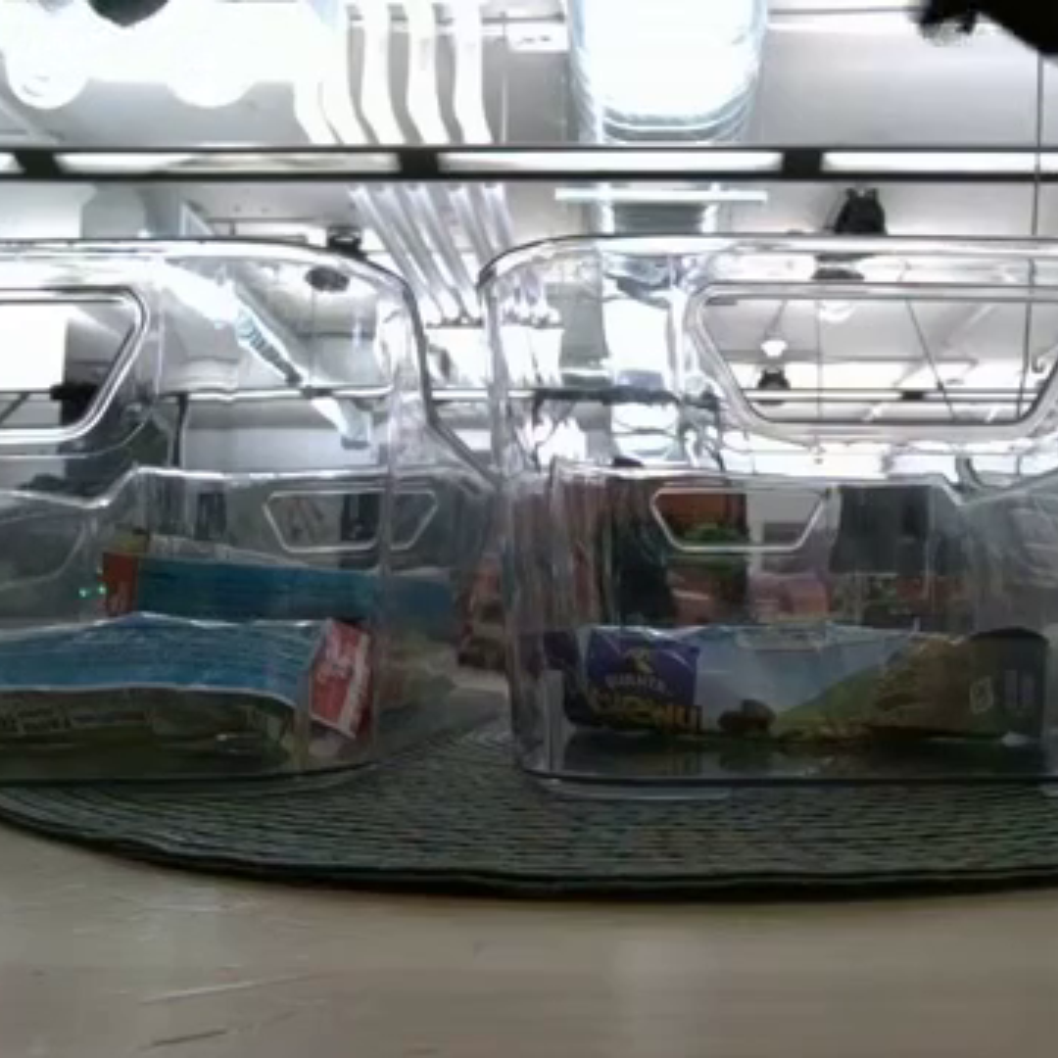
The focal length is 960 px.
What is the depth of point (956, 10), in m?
0.316
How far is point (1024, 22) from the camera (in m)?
0.387
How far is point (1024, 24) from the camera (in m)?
0.387
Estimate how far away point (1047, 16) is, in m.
0.388
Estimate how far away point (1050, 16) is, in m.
0.388
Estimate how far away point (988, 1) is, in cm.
32.0
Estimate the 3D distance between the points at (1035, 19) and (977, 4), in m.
0.091
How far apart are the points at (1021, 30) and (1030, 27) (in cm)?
0.4
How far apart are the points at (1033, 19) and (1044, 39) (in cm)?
1.1
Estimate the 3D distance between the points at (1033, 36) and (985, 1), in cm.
8.4
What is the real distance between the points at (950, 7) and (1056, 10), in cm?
10.8
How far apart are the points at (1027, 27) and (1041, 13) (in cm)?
0.9
